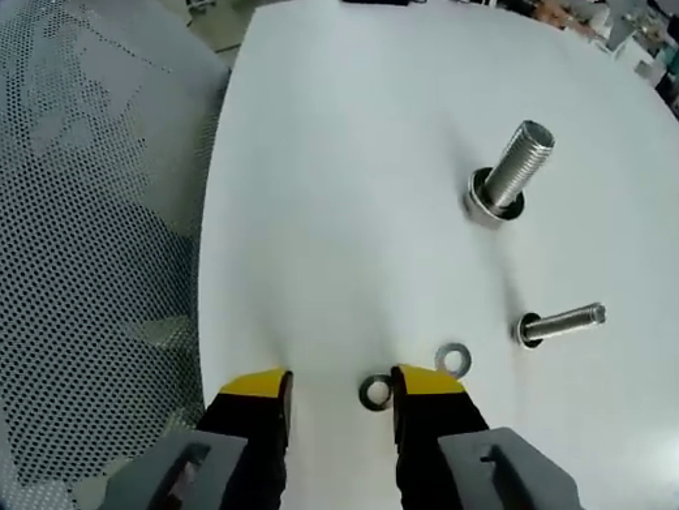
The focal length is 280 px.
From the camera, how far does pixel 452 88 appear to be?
20.3cm

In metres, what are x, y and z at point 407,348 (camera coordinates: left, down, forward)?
(-0.035, 0.048, 0.132)

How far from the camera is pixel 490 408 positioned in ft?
0.381

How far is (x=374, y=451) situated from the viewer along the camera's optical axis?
0.371 feet

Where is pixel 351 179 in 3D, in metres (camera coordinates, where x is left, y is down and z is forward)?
(-0.008, -0.047, 0.169)

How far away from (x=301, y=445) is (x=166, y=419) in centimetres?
8.9

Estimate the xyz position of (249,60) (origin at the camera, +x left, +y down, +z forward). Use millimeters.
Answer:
(97, -212, 236)

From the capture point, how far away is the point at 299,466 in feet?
0.365

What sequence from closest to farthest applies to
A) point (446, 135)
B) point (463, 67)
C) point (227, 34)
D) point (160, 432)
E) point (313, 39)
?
point (160, 432) → point (446, 135) → point (463, 67) → point (313, 39) → point (227, 34)

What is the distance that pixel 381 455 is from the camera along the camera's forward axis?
112 mm

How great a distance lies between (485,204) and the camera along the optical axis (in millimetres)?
141

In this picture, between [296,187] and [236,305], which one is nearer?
[236,305]

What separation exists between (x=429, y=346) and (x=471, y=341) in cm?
2.4

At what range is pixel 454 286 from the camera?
0.142 metres

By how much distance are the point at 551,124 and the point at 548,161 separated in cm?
6.3

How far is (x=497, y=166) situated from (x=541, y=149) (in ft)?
0.101

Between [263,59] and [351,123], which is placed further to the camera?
[263,59]

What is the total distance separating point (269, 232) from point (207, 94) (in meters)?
0.180

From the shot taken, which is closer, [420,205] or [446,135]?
[420,205]

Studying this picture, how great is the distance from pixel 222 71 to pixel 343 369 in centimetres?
30.1

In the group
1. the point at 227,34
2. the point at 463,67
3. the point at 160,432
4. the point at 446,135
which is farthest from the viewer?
the point at 227,34

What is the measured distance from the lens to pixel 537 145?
0.307 ft

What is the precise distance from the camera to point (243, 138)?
7.41 inches
